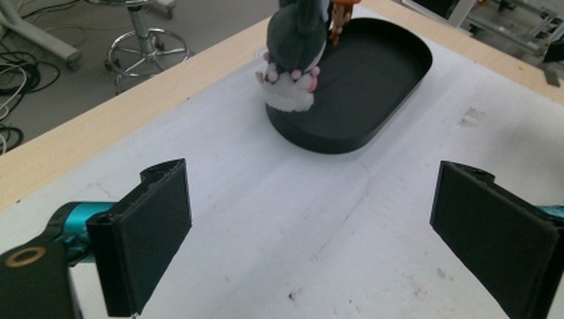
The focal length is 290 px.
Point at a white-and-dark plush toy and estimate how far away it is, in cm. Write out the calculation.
Position in the image: (297, 32)
Edges: (268, 49), (319, 58)
Size in pixels = sqrt((319 - 268)^2 + (58 - 49)^2) = 52 px
True size: about 5.2 cm
Depth = focal length * true size / size in pixels = 290 * 5.2 / 52 = 29.0 cm
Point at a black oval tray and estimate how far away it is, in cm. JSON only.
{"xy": [374, 67], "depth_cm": 44.5}
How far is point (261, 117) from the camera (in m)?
0.360
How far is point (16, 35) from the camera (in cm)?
132.1
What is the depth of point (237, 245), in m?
0.267
